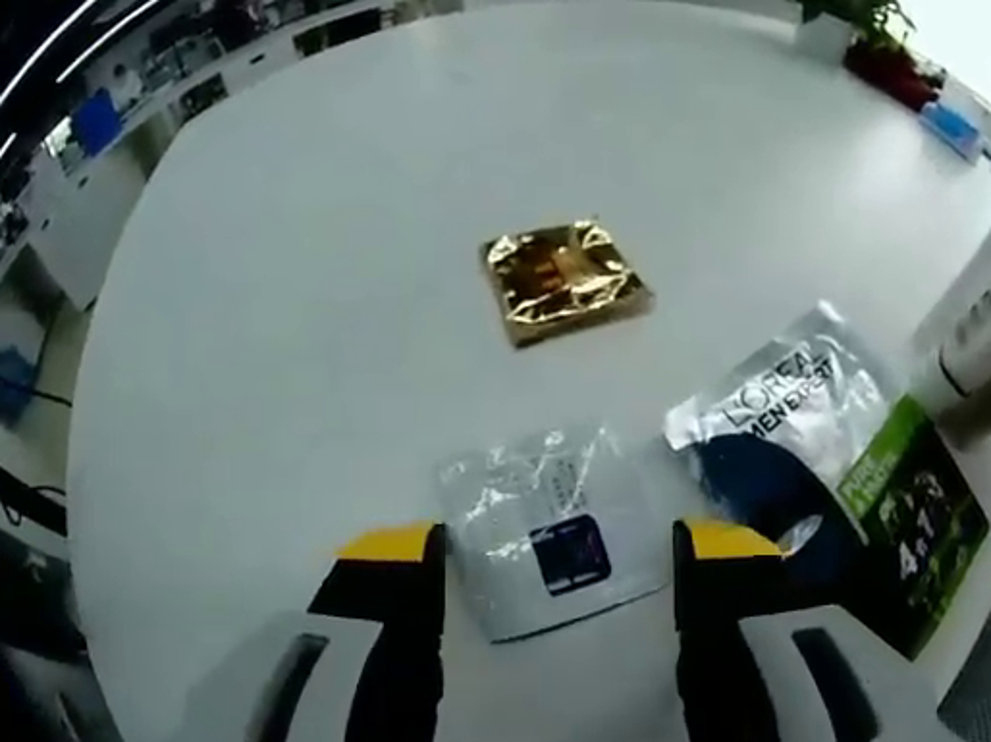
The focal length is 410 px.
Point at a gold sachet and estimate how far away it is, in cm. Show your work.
Pixel: (560, 280)
Edges: (495, 296), (623, 258)
Size in the image = √((623 − 495)² + (296 − 258)²) = 134 px
Actual size ≈ 6.2 cm
Depth = focal length × actual size ÷ size in the image = 410 × 6.2 ÷ 134 = 19.0 cm
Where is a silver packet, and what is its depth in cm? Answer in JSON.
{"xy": [812, 392], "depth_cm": 14.1}
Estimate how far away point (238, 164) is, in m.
0.287
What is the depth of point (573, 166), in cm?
23.4
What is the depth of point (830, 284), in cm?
17.8
